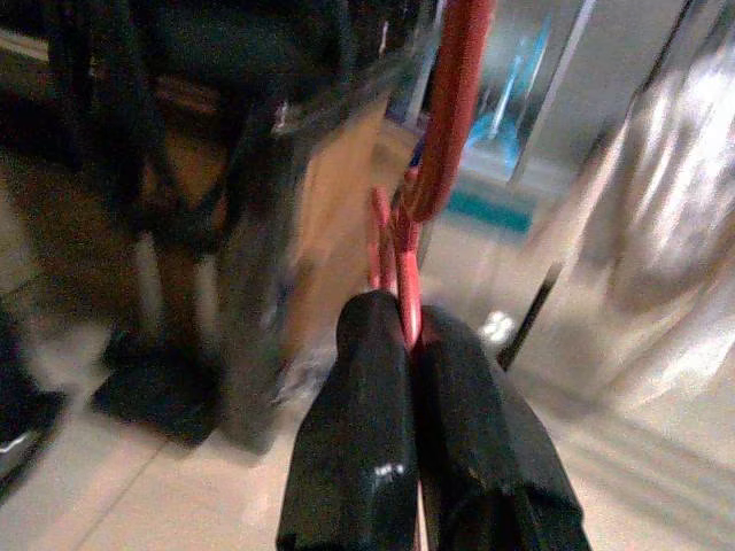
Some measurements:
Q: The surface at 440,414 vs the surface at 268,274: is the first one farther from the camera? Reply YES or NO.
A: NO.
Q: The surface at 317,168 vs the surface at 366,147: is the first one farther from the camera? Reply YES or NO.
A: NO.
Q: The surface at 428,319 vs the surface at 140,238: is the first one farther from the camera? Reply YES or NO.
A: NO.
Q: Give me the range from the camera to the surface at 85,87.
A: Approx. 54.1 centimetres.
